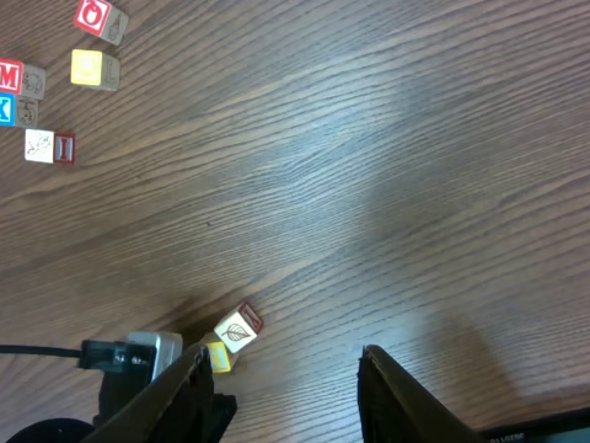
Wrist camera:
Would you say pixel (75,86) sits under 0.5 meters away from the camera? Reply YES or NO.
YES
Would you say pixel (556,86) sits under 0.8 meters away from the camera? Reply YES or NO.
YES
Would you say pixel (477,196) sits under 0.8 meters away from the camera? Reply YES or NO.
YES
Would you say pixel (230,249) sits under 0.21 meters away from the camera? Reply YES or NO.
NO
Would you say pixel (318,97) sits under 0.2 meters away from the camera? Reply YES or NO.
NO
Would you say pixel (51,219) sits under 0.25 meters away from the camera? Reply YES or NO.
NO
